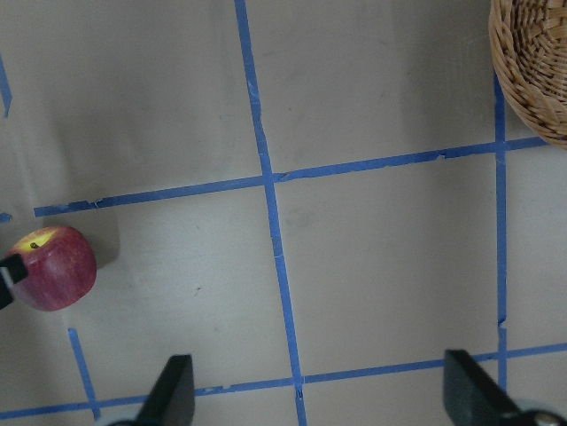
You're trying to reach the apple @ (x=58, y=256). Move left or right? Return JSON.
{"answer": "left"}
In the gripper's own frame, what is the left/right and up/down move toward the basket @ (x=528, y=28) in centimeters? Return JSON. Positive means right and down.
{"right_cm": 20.6, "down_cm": -20.3}
How deep is the apple @ (x=58, y=256) relative to the fingertips, in the gripper's pointing direction in centimeters? Return JSON.
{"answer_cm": 21.4}
distance camera the basket @ (x=528, y=28)
Report lengths in centimeters. Return JSON.
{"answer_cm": 37.0}
